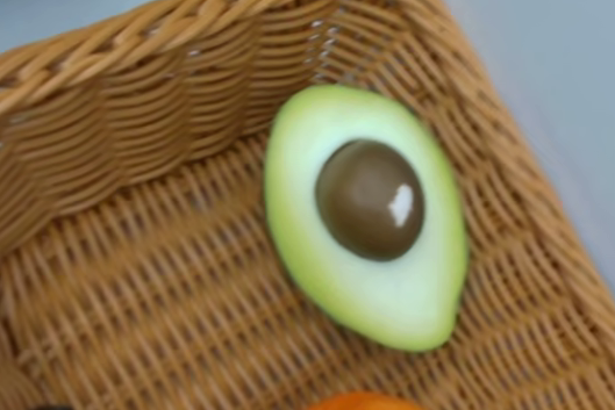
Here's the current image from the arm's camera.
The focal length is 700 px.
How far is the halved green avocado at (369,216) from me, looking through this camera?
Answer:
~0.199 m.
Give your best guess for how wide the halved green avocado at (369,216) is.
Answer:
~0.060 m.
